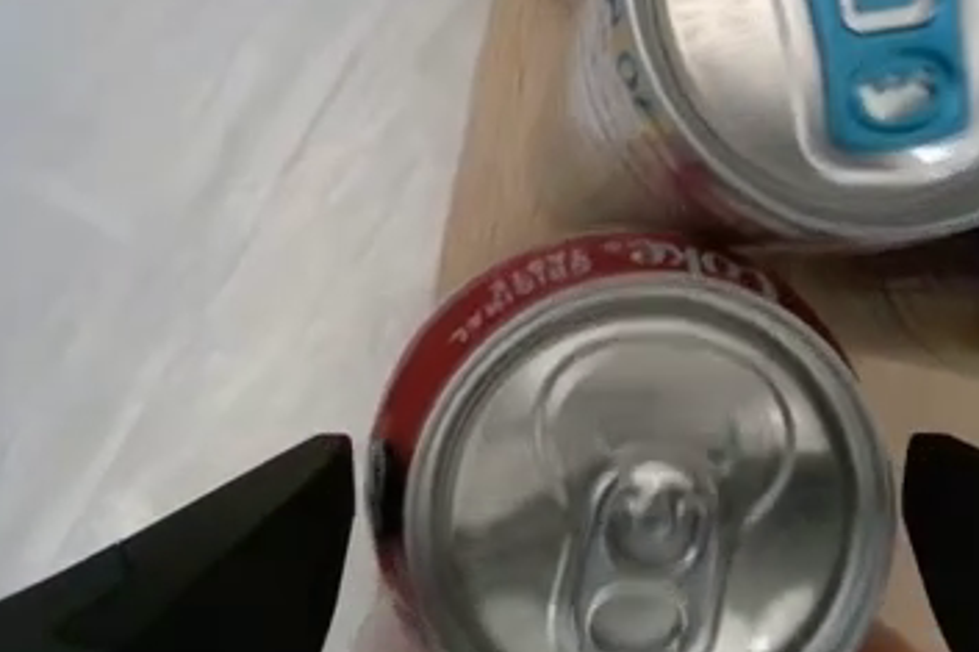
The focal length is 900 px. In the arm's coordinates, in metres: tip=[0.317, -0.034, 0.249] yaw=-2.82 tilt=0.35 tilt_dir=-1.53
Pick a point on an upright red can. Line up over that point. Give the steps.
Upright red can: at (628, 511)
Where the gripper would land: (620, 470)
Error right in the image ~ -0.002 m
Error up in the image ~ -0.002 m
Image right, in the arm's axes = (cos(yaw), sin(yaw)) = (cos(-2.82), sin(-2.82)) = (-0.949, -0.316)
Image up, in the arm's axes = (-sin(yaw), cos(yaw)) = (0.316, -0.949)
Move = error right * image right + error up * image up = -0.002 * (-0.949, -0.316) + (-0.002) * (0.316, -0.949) = (0.001, 0.003) m
Target = tip + move = (0.317, -0.034) + (0.001, 0.003) = (0.318, -0.031) m
Distance to move = sqrt(0.001**2 + 0.003**2) = 0.003 m
Lined up before the move (within 0.02 m)? 0.003 < 0.02, so yes
